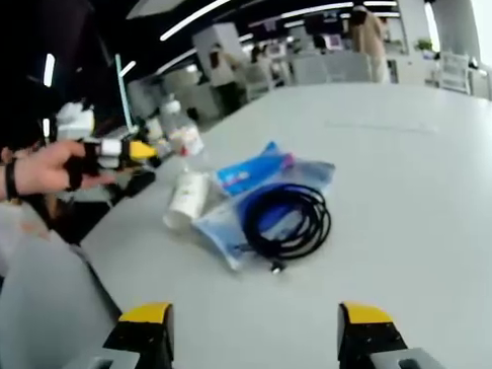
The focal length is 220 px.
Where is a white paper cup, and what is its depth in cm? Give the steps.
Location: (192, 185)
Edges: (177, 229), (198, 172)
Size in pixels = sqrt((198 - 177)**2 + (229 - 172)**2) = 61 px
Physical size ~ 9.8 cm
Distance from the camera = focal length * physical size / size in pixels = 220 * 9.8 / 61 = 35.3 cm
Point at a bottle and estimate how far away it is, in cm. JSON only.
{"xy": [181, 129], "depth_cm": 38.2}
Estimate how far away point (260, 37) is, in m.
2.704
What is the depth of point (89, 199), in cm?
138.3
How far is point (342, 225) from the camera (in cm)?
24.2
